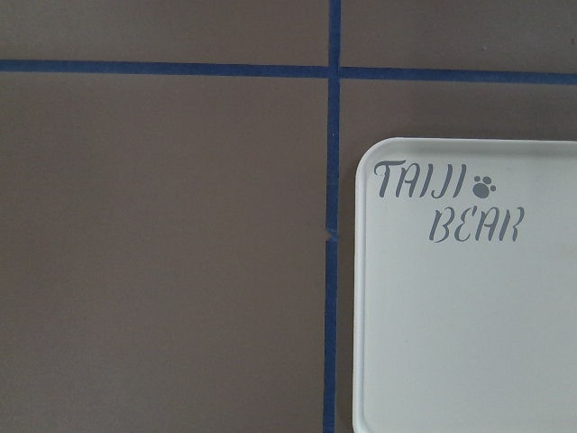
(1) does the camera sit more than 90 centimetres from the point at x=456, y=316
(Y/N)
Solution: N
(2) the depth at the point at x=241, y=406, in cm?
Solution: Maybe 35.4 centimetres.
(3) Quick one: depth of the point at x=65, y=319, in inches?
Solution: 13.7 inches.
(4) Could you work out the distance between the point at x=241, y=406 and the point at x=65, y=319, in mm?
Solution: About 164 millimetres apart.
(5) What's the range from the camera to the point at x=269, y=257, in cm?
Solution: Approximately 35.3 centimetres.
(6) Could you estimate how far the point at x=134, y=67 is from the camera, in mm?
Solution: Looks like 347 millimetres.
